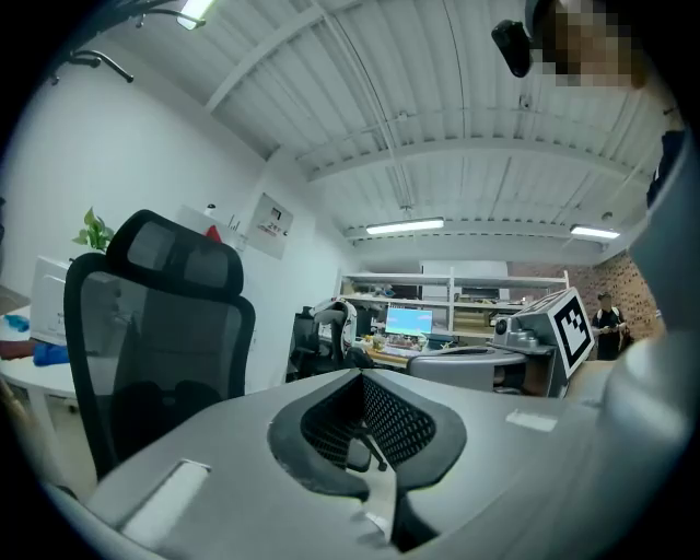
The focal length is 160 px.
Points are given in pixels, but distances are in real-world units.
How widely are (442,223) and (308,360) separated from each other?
7.732 feet

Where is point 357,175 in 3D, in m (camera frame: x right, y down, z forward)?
(0.053, -1.372, 1.889)

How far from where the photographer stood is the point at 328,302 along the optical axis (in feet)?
3.992

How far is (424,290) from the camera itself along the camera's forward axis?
2862 millimetres

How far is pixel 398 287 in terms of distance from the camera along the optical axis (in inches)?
117.78

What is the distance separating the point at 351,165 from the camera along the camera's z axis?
5.314 feet

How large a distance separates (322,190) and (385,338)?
7.175 feet

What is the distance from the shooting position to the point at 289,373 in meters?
1.853

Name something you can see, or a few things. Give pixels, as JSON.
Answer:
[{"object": "chair", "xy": [152, 327]}]

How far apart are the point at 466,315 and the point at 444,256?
1.302m

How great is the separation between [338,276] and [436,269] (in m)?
1.864

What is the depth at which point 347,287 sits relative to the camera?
295.2 centimetres

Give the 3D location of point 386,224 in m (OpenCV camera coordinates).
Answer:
(0.480, -0.825, 2.246)

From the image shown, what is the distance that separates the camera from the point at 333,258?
280.2 centimetres

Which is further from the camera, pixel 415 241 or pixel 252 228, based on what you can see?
pixel 415 241

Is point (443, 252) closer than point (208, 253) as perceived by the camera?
No

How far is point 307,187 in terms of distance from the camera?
191.5cm

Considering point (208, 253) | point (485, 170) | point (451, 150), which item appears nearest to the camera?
point (208, 253)
